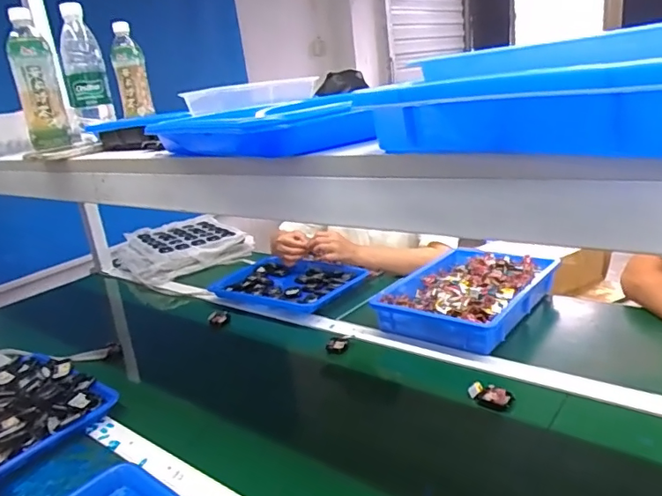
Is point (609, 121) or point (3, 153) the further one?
point (3, 153)

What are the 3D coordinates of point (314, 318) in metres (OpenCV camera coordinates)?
(-0.034, 0.144, 1.060)

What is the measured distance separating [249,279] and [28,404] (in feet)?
1.72

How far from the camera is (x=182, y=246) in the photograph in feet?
4.63

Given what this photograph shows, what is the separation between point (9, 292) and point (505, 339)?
1714mm

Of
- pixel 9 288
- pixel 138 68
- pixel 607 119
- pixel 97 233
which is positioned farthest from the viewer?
pixel 9 288

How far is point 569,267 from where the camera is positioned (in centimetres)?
246.6

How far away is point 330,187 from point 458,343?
1.848ft

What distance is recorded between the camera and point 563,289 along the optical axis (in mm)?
2418

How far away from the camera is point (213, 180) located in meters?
0.49

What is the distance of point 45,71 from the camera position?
77.3 cm

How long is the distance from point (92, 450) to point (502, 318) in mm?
659

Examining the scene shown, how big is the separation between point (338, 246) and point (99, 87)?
0.59m

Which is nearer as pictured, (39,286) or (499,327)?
(499,327)

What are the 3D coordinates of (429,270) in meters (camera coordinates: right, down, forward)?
(0.209, 0.049, 1.105)

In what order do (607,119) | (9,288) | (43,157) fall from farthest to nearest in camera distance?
(9,288) > (43,157) > (607,119)

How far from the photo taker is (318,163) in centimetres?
39.0

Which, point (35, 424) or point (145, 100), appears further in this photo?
point (145, 100)

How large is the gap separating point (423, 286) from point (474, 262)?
0.13m

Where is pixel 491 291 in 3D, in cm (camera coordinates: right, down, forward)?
(29.9, 8.0, 97.3)

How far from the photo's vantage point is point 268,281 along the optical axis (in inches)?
48.14

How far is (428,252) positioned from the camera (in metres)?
1.20

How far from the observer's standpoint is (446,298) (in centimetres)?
97.8
